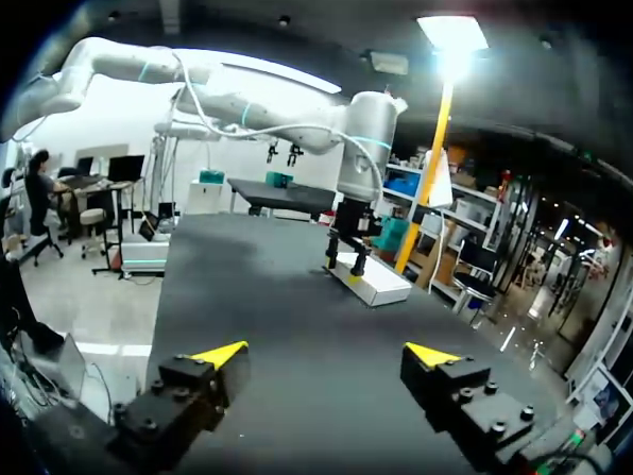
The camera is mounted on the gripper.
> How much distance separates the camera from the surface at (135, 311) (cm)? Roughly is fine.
That's 106 centimeters.
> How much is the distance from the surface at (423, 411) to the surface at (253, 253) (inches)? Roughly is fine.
Around 21 inches, point to point.
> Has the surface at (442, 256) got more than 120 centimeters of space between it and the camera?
Yes
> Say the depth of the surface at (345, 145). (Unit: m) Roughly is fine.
Estimated at 0.43 meters.
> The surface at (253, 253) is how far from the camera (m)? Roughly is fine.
That's 0.59 meters.
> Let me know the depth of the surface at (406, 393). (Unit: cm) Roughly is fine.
It's 24 centimeters away.
